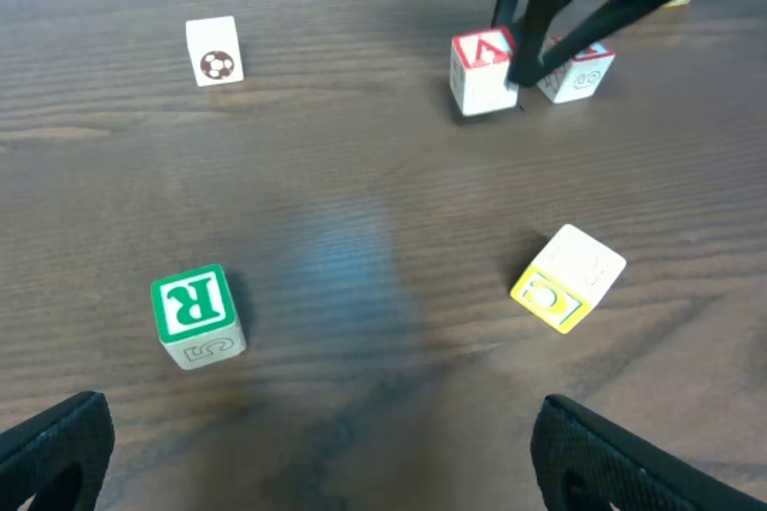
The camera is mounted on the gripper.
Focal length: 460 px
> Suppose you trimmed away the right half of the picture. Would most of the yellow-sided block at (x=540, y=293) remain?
no
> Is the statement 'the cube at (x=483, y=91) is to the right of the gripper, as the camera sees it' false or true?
true
